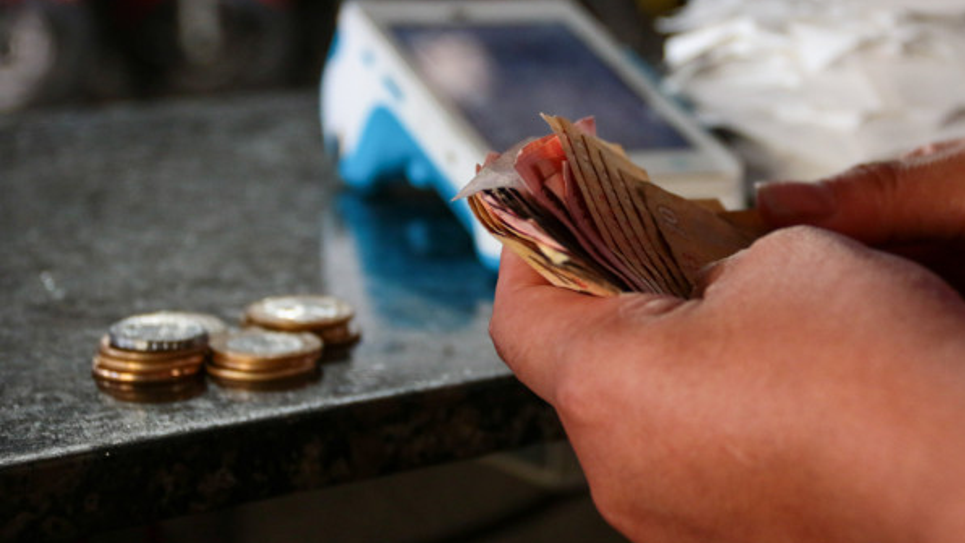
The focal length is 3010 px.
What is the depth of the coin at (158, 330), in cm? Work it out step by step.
Edges: (107, 336), (208, 329)
Physical size ≈ 2.5 cm
Size in the image = √((208 − 107)² + (336 − 329)²) = 101 px
Depth = focal length × physical size ÷ size in the image = 3010 × 2.5 ÷ 101 = 74.5 cm
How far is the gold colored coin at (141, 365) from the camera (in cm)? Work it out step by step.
Edges: (92, 367), (202, 367)
Physical size ≈ 2.6 cm
Size in the image = 202 − 92 = 110 px
Depth = focal length × physical size ÷ size in the image = 3010 × 2.6 ÷ 110 = 71.1 cm
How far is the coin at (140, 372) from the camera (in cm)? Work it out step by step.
Edges: (92, 373), (199, 372)
Physical size ≈ 2.6 cm
Size in the image = √((199 − 92)² + (373 − 372)²) = 107 px
Depth = focal length × physical size ÷ size in the image = 3010 × 2.6 ÷ 107 = 73.1 cm
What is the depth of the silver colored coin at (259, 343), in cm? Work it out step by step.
Edges: (212, 341), (323, 346)
Physical size ≈ 2.7 cm
Size in the image = √((323 − 212)² + (346 − 341)²) = 111 px
Depth = focal length × physical size ÷ size in the image = 3010 × 2.7 ÷ 111 = 73.2 cm
